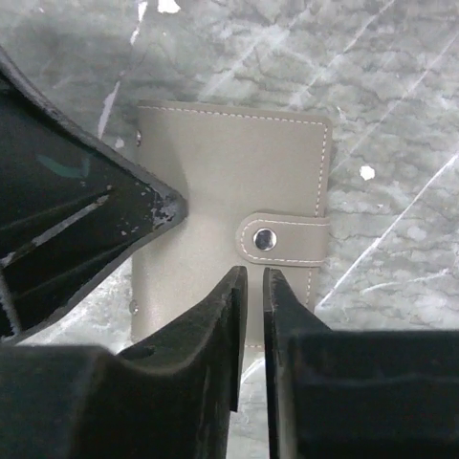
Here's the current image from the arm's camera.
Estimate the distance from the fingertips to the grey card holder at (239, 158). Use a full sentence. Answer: Measured at the fingertips, my distance to the grey card holder at (239, 158) is 53 millimeters.
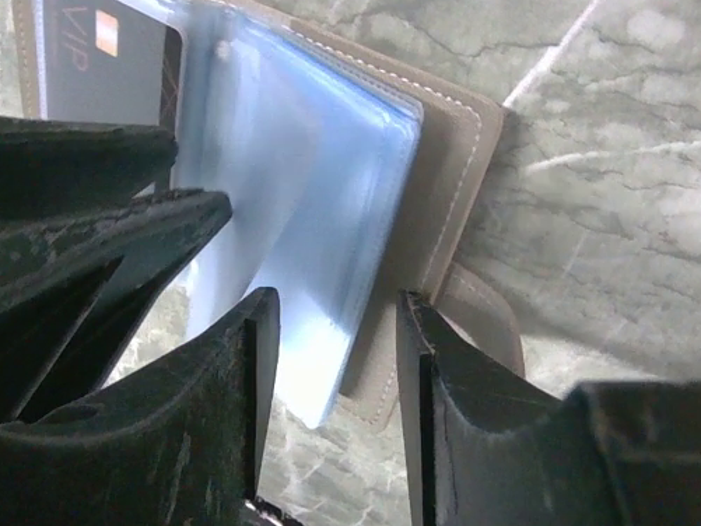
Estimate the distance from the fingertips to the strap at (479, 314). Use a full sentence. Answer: Measured at the fingertips, my distance to the strap at (479, 314) is 39 millimeters.
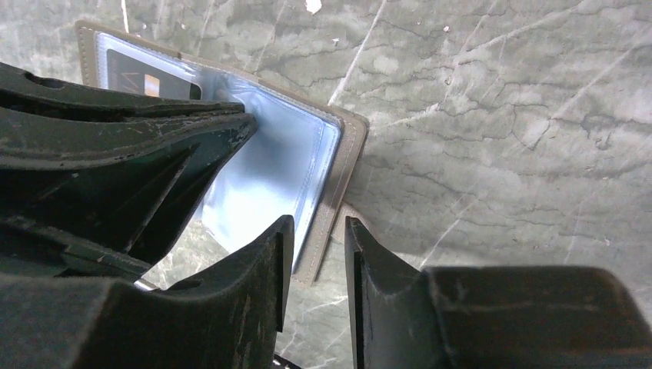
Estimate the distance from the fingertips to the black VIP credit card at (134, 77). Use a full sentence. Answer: Measured at the fingertips, my distance to the black VIP credit card at (134, 77) is 130 millimeters.
